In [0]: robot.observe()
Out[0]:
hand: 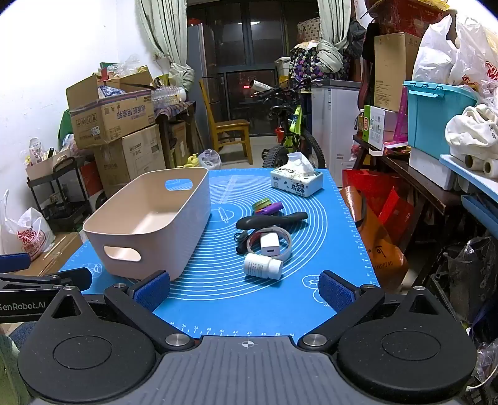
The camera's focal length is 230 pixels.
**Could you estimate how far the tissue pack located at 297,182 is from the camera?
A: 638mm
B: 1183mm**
A

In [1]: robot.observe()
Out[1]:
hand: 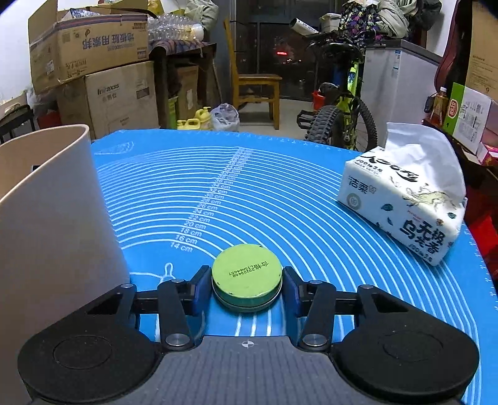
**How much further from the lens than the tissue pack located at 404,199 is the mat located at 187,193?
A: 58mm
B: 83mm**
B

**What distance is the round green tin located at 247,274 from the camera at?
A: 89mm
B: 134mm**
B

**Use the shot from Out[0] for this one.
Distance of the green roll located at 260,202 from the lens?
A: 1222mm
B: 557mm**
B

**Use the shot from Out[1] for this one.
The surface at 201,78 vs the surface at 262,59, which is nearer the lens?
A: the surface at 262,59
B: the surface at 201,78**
B

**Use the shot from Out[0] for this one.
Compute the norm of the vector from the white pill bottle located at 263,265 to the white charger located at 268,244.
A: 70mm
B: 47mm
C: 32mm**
A

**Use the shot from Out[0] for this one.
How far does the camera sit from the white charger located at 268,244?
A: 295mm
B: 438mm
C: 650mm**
B

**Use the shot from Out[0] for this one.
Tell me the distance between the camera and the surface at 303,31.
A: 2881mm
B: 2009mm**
B

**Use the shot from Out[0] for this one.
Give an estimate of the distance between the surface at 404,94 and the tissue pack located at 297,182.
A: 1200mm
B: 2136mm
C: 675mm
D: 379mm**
C

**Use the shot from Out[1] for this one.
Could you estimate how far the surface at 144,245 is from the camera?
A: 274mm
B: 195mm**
B

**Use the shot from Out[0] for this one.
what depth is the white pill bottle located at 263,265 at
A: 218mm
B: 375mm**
B

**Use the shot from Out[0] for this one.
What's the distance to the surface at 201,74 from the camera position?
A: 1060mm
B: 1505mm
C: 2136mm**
C

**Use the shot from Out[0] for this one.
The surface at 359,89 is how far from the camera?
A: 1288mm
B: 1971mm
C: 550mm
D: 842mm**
A

